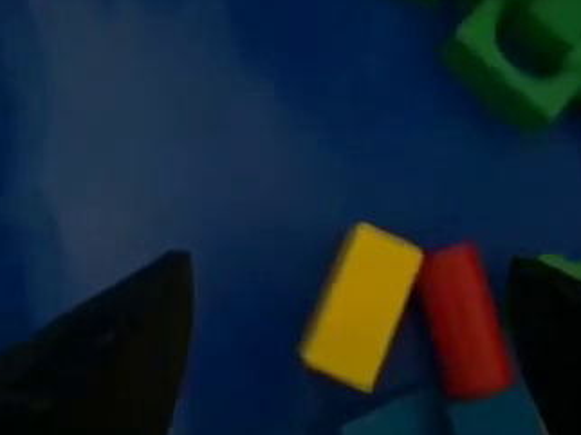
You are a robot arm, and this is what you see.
Would it be a mistake to describe the yellow block at (363, 307) as being to the right of the red block at (464, 323) in this photo?
A) no
B) yes
B
If one person said the red block at (464, 323) is left of the yellow block at (363, 307) and another said the yellow block at (363, 307) is left of the red block at (464, 323), which claim would be right, the second claim or the first claim?
A) the second claim
B) the first claim
A
